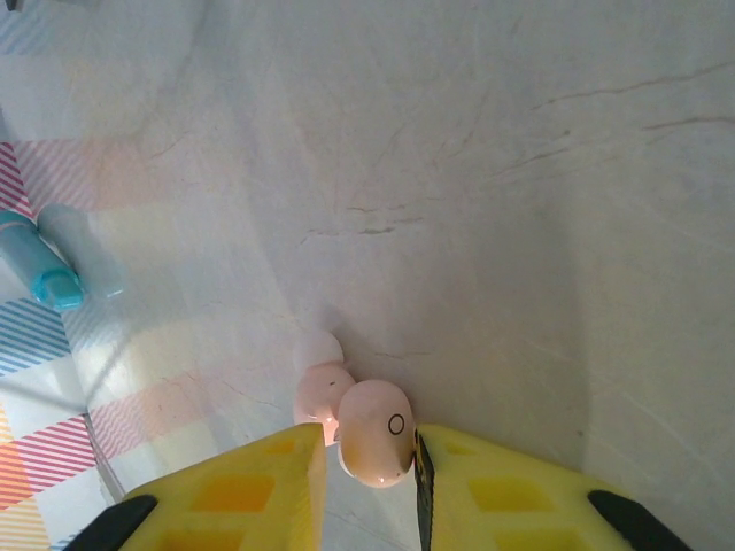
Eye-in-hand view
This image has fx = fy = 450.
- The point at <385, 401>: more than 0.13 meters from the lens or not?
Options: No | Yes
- No
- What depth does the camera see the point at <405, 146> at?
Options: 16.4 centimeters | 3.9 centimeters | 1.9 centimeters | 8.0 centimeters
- 8.0 centimeters
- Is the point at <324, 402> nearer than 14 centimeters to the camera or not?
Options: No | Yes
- Yes
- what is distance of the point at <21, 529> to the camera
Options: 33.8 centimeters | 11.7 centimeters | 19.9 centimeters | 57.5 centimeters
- 57.5 centimeters
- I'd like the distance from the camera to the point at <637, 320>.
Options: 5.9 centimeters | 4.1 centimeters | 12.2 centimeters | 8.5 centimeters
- 5.9 centimeters
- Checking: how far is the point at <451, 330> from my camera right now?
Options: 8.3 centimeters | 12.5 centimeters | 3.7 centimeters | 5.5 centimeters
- 8.3 centimeters
